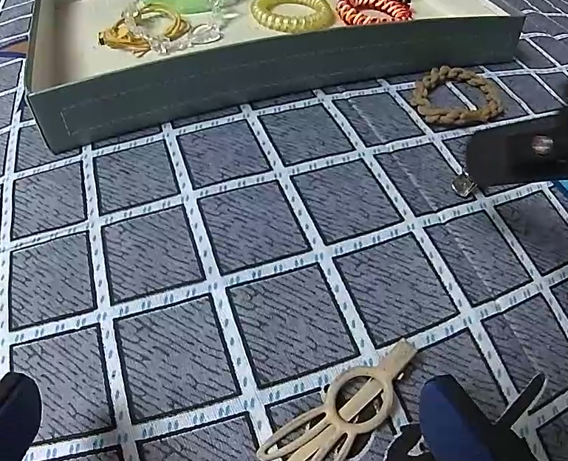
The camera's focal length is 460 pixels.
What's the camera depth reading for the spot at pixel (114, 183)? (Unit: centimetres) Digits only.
18.4
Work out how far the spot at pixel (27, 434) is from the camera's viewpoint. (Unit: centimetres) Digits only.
8.8
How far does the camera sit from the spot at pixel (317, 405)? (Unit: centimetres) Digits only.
12.9
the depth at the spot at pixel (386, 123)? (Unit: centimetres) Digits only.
21.5
